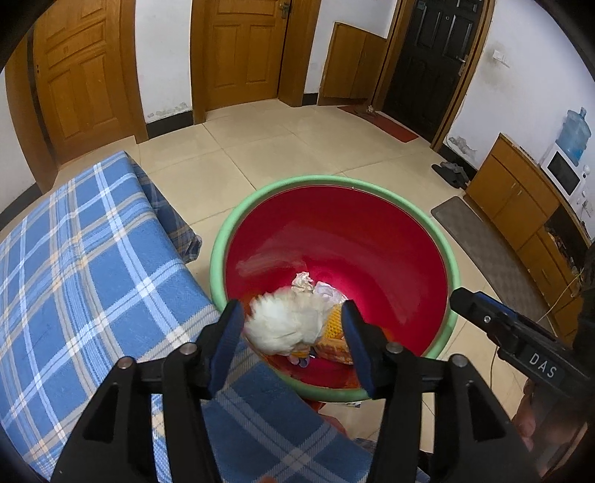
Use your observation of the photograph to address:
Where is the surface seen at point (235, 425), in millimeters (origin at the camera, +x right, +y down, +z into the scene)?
(-33, 102, 97)

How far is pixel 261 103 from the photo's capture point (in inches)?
68.61

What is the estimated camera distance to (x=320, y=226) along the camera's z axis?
1.078ft

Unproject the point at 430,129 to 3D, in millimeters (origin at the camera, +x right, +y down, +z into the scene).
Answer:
(1382, -1183, 1807)

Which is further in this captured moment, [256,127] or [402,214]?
[256,127]

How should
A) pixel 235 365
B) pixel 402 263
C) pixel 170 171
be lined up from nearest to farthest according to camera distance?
1. pixel 235 365
2. pixel 402 263
3. pixel 170 171

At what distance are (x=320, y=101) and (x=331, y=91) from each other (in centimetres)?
15.0

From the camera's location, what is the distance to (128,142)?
4.002 ft

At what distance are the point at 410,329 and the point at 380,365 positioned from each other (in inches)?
8.37

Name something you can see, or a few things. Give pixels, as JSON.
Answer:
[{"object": "blue plaid-covered table", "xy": [93, 260]}]

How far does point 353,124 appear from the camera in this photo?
172.3cm

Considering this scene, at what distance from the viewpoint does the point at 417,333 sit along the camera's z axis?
0.714ft

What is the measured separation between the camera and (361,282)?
0.394 meters

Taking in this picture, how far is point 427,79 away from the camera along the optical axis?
1.527 m

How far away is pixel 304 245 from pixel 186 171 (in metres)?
1.006

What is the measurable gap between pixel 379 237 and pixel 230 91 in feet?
6.254

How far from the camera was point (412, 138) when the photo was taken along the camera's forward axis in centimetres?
182.7

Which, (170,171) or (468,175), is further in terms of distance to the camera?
(468,175)
